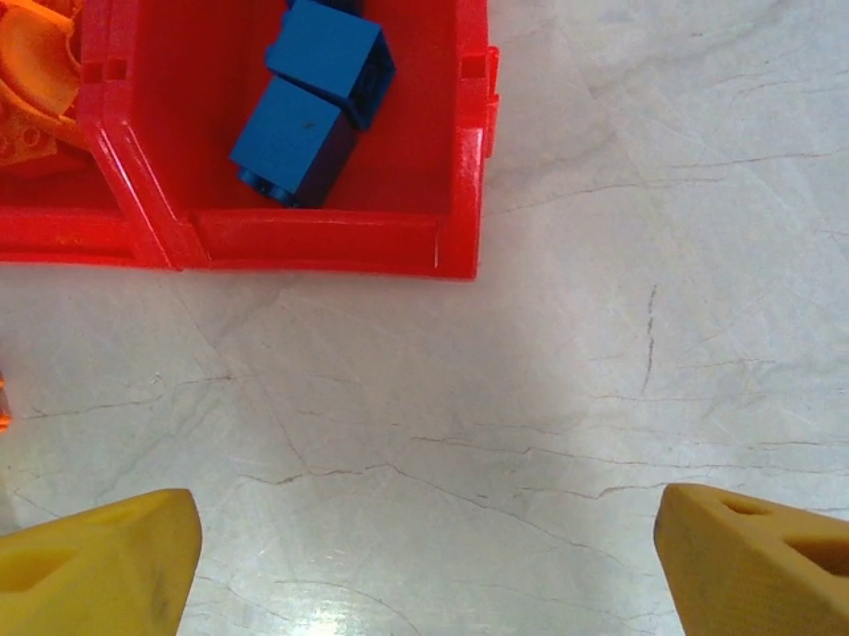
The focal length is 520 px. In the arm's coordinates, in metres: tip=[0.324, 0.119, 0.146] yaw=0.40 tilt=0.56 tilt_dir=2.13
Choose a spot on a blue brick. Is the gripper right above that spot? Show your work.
Blue brick: pixel (296, 145)
Going straight down, the gripper lands at: (455, 428)
Gap right in the image ≈ -0.058 m
Gap up in the image ≈ 0.112 m
Image right, in the arm's axes = (cos(yaw), sin(yaw)) = (cos(0.40), sin(0.40)) = (0.921, 0.389)
Image up, in the arm's axes = (-sin(yaw), cos(yaw)) = (-0.389, 0.921)
Move = gap right × image right + gap up × image up = -0.058 × (0.921, 0.389) + 0.112 × (-0.389, 0.921) = (-0.097, 0.081) m
Target = tip + move = (0.324, 0.119) + (-0.097, 0.081) = (0.227, 0.200) m
Distance to move = √((-0.097)² + 0.081²) = 0.126 m
Lined up (within 0.02 m)? 0.126 ≥ 0.02, so no
